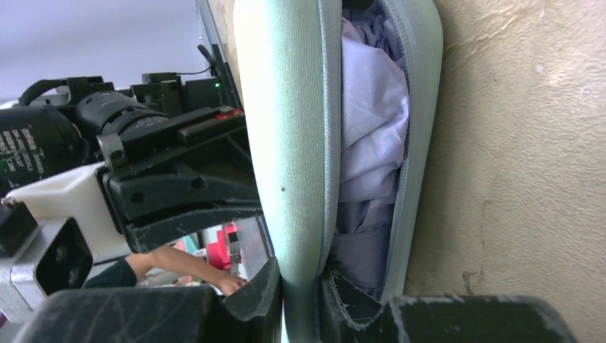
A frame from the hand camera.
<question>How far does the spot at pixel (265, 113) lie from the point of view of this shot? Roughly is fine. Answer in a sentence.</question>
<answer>In camera coordinates, the spot at pixel (265, 113) has a depth of 9 cm.</answer>
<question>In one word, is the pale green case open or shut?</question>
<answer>Open</answer>
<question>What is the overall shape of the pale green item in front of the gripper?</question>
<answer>It is long and narrow with rounded edges.</answer>
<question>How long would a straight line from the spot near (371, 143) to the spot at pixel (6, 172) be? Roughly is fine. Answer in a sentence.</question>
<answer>The real-world distance between the spot near (371, 143) and the spot at pixel (6, 172) is approximately 23 cm.</answer>
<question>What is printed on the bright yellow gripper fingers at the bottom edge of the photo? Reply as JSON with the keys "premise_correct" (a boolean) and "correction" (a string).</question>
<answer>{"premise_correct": false, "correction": "The gripper fingers at the bottom edge are black, not bright yellow."}</answer>
